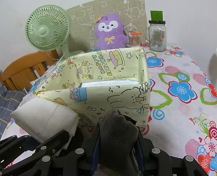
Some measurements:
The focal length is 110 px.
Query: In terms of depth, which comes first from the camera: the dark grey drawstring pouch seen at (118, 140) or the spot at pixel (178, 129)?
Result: dark grey drawstring pouch seen at (118, 140)
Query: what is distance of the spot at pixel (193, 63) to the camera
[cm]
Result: 32.5
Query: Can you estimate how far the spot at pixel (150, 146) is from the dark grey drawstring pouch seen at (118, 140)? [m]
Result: 0.026
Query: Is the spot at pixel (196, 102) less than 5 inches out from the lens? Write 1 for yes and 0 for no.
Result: 0
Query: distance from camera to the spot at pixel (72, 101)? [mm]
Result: 159
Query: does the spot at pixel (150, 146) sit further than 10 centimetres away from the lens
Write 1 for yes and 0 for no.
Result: 0
